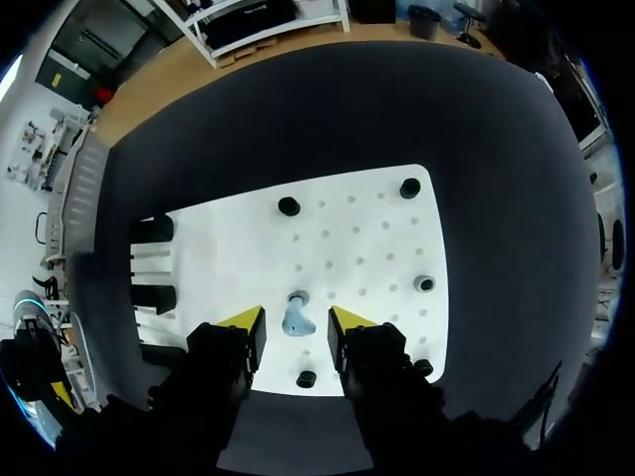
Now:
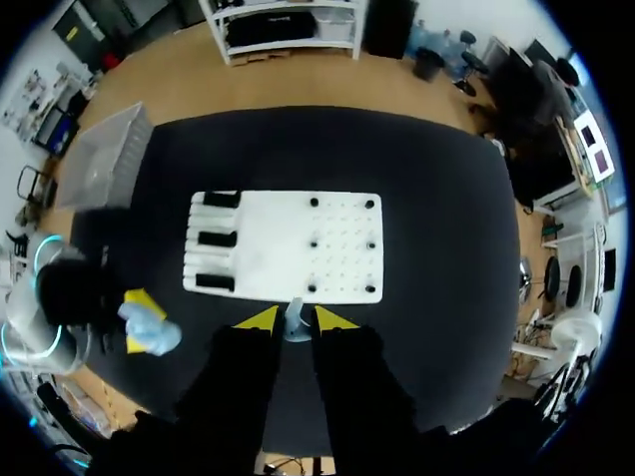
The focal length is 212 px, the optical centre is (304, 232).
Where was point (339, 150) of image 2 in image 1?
[329, 98]
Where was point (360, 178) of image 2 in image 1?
[380, 138]
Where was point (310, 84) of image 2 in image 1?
hidden
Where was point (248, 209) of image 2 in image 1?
[188, 238]
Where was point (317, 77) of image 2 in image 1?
hidden
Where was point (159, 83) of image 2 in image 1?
[152, 104]
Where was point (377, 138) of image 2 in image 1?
[392, 70]
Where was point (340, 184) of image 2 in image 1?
[342, 157]
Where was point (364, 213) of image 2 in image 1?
[402, 209]
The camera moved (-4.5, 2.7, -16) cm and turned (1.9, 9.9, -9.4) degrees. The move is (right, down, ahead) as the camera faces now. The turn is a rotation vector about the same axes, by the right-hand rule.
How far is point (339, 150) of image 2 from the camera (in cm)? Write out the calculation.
Match in image 1: (329, 98)
Lens distortion: too large to triangulate
Estimated depth ~ 32.2 cm
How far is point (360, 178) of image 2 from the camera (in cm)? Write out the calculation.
Match in image 1: (380, 138)
Lens distortion: too large to triangulate
Estimated depth ~ 31.1 cm
